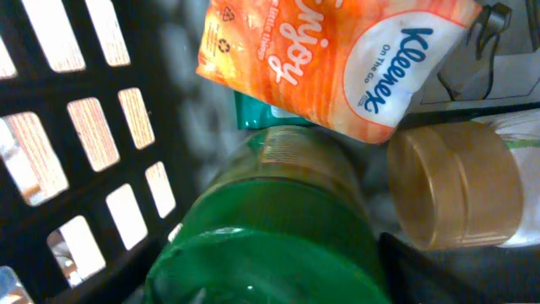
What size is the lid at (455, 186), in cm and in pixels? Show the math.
Real span ≈ 4.1 cm
Edges: (449, 124), (461, 245)
Span in the image = √((461 − 449)² + (245 − 124)²) = 122 px
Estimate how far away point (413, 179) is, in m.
0.10
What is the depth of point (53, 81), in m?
0.08
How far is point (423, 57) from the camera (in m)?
0.07
